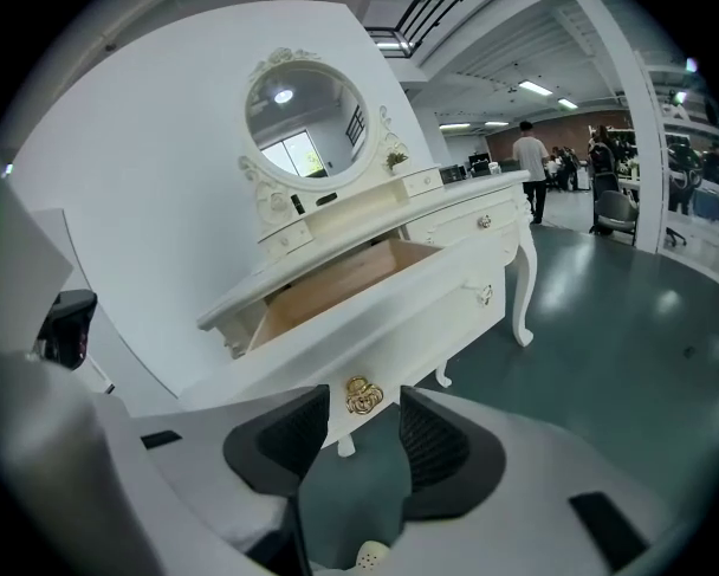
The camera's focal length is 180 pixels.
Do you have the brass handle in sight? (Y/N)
Y
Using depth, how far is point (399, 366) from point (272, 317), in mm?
Approximately 287mm
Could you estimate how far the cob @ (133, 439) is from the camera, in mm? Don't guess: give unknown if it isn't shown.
unknown
